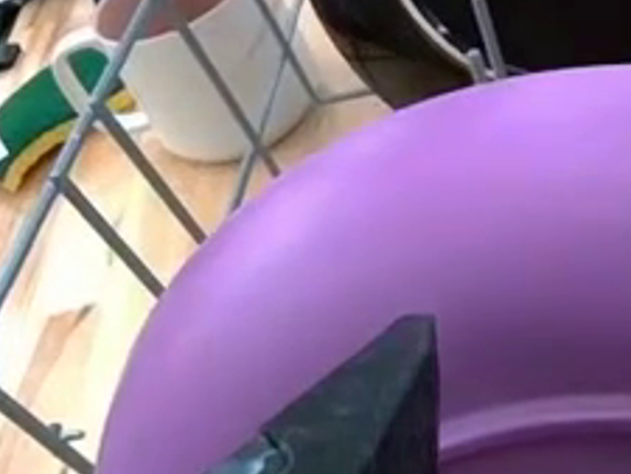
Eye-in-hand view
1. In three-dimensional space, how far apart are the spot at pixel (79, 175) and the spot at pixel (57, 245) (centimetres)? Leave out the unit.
5.7
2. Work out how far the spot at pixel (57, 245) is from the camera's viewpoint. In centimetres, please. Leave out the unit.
54.1
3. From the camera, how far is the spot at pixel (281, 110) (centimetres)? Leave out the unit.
51.3
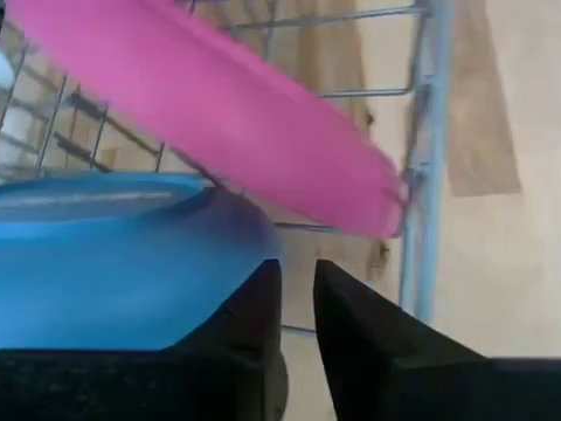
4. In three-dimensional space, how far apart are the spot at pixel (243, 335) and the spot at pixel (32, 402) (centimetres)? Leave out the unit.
3.4
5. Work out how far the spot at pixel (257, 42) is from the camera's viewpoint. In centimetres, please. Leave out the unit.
35.6
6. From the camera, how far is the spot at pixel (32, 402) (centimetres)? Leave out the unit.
3.4
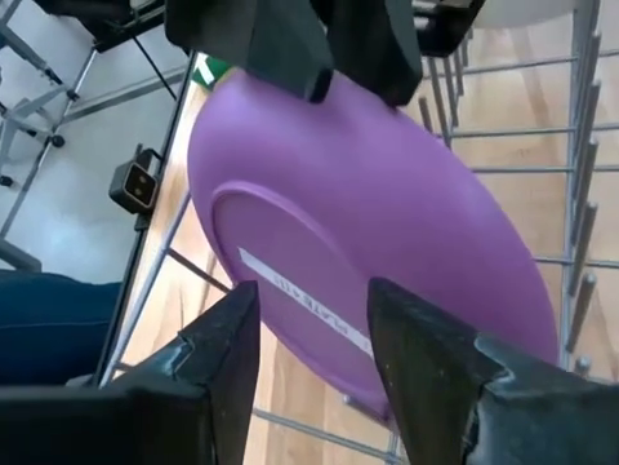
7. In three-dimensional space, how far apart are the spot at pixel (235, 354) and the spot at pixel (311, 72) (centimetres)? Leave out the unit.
7.1
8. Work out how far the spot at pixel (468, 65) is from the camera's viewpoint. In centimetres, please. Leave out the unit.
40.7
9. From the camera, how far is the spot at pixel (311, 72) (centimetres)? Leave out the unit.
10.6
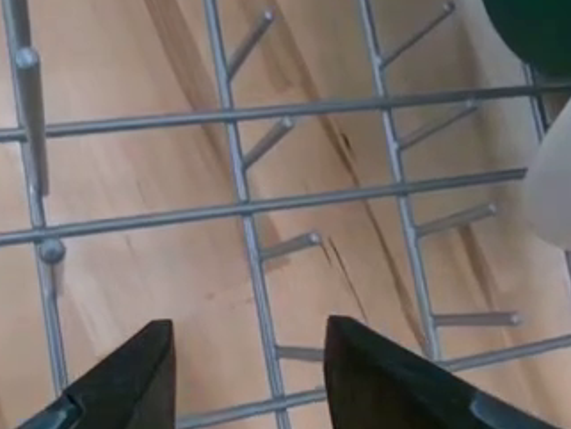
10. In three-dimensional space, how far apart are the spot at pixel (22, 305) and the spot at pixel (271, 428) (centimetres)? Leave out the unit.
10.8
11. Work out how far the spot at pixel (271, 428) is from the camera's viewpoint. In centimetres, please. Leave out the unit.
22.8
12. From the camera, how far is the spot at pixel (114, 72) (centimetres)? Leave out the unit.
23.5
